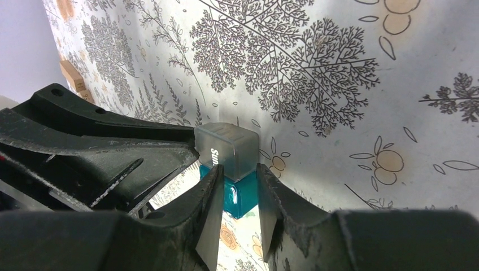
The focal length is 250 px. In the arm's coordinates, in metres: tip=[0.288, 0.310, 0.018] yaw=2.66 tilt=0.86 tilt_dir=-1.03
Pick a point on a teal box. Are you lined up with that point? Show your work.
Teal box: pixel (240, 190)
Spot straight below the gripper: (240, 168)
Gap right in the picture ≈ 0.007 m
Gap up in the picture ≈ -0.009 m
Picture right, in the arm's axes = (cos(yaw), sin(yaw)) = (cos(2.66), sin(2.66)) = (-0.886, 0.463)
Picture up, in the arm's axes = (-sin(yaw), cos(yaw)) = (-0.463, -0.886)
Move = gap right × picture right + gap up × picture up = 0.007 × (-0.886, 0.463) + (-0.009) × (-0.463, -0.886) = (-0.002, 0.011) m
Target = tip + move = (0.288, 0.310) + (-0.002, 0.011) = (0.286, 0.321) m
Distance to move = √((-0.002)² + 0.011²) = 0.011 m
Lined up (within 0.02 m)? 0.011 < 0.02, so yes
